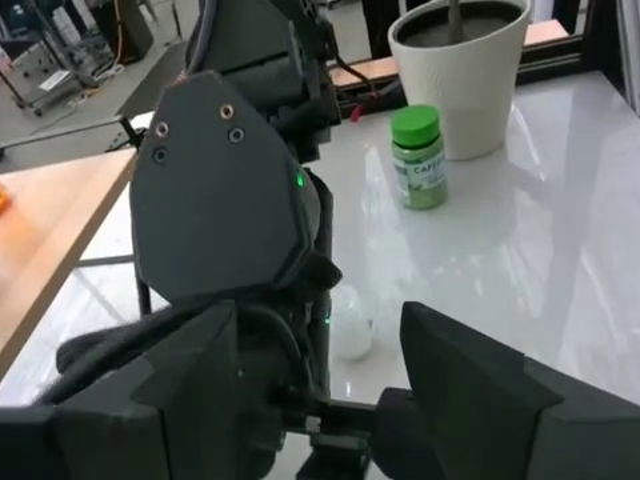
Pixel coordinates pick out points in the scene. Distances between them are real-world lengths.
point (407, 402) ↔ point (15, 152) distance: 3.760 m.
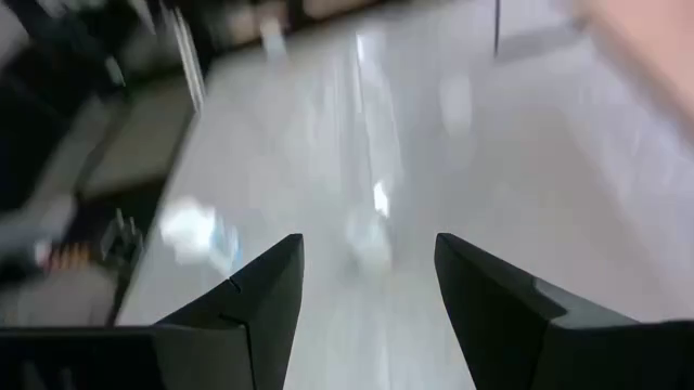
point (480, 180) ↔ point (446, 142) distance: 0.062 m.
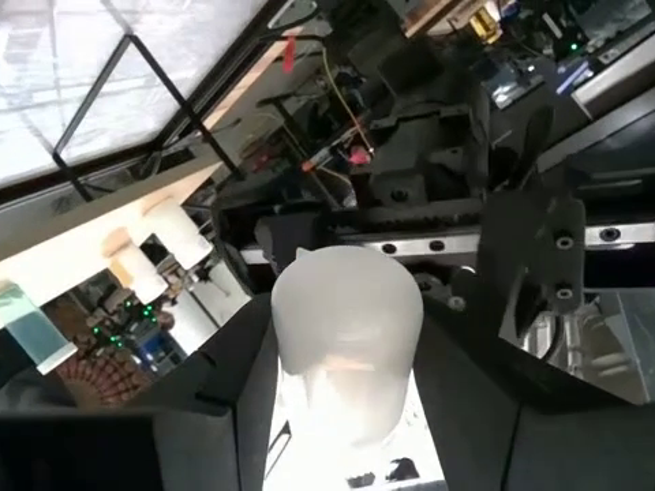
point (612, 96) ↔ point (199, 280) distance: 3.960 m.
